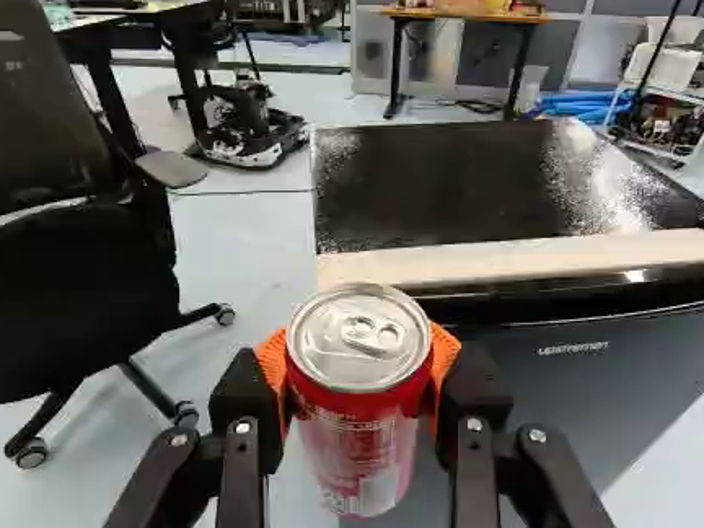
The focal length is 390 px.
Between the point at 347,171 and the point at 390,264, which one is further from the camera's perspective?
the point at 347,171

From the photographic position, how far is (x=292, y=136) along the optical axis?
97.35 inches

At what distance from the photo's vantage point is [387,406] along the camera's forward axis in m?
0.136

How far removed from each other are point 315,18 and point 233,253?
5.049m

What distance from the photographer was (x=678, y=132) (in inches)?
91.86

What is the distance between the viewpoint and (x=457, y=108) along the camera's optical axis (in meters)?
3.207

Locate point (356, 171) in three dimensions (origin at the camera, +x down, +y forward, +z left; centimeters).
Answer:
(-12.1, 51.6, -0.5)

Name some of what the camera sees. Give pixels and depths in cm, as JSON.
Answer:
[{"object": "red can", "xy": [357, 460], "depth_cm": 15.4}]

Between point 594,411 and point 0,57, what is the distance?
3.795 feet

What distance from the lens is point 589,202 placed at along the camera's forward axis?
45.4 cm

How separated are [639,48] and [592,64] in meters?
0.612

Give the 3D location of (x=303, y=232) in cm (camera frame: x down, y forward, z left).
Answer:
(-14.7, 182.0, 22.4)

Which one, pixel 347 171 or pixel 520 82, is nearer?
pixel 347 171

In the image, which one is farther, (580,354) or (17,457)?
(17,457)

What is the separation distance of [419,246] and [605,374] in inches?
9.13

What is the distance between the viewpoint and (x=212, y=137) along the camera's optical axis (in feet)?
7.779

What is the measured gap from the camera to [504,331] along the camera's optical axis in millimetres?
334

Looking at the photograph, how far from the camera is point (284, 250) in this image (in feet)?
5.617
